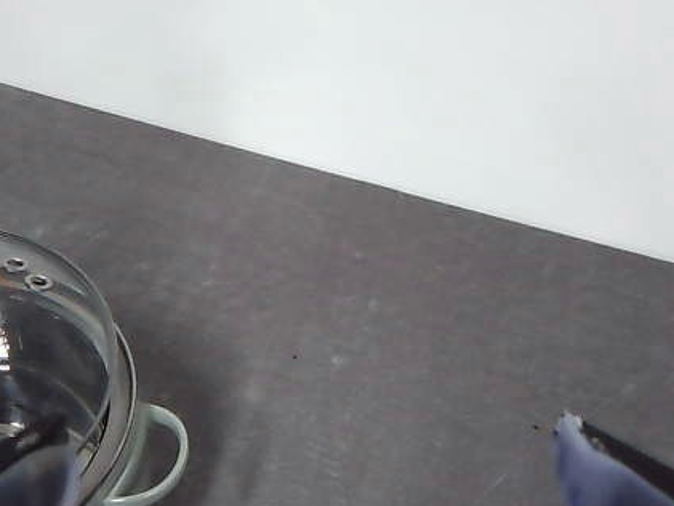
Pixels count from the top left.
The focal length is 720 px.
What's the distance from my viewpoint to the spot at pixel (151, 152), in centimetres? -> 85.7 centimetres
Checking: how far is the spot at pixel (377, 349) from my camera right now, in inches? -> 27.1 inches
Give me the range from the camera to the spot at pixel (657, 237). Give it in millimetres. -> 839 millimetres
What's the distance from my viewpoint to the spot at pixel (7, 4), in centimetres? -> 83.2 centimetres
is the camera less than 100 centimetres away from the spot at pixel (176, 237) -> Yes
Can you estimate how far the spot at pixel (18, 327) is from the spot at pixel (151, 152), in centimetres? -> 39.0 centimetres
